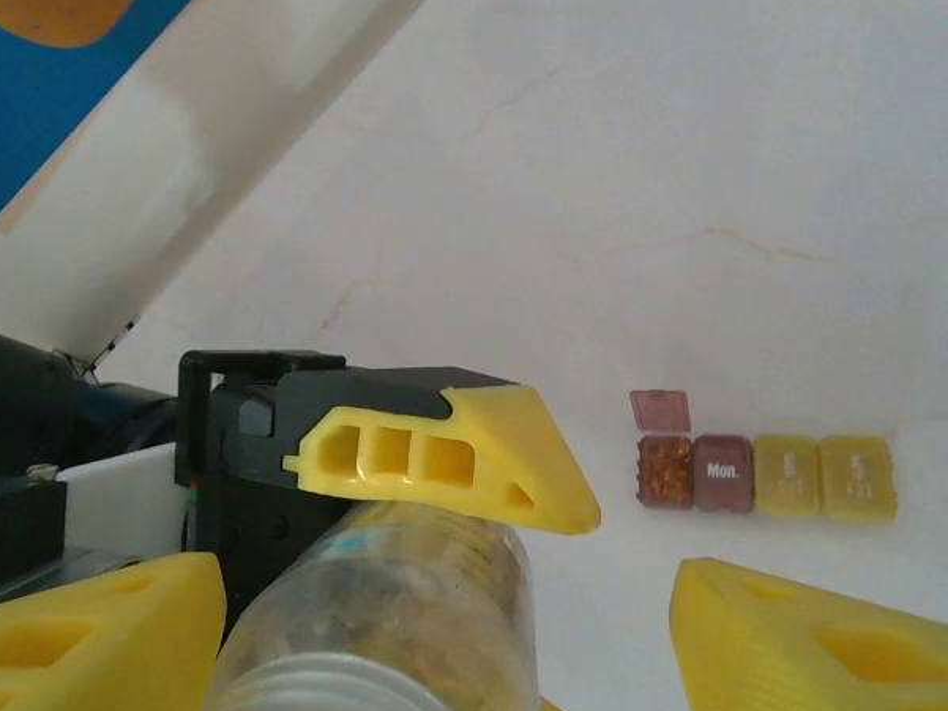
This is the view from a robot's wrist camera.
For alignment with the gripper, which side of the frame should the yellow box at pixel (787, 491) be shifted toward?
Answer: Left.
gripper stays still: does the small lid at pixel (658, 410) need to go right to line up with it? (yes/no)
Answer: No.
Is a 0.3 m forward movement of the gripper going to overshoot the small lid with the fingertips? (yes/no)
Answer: Yes.
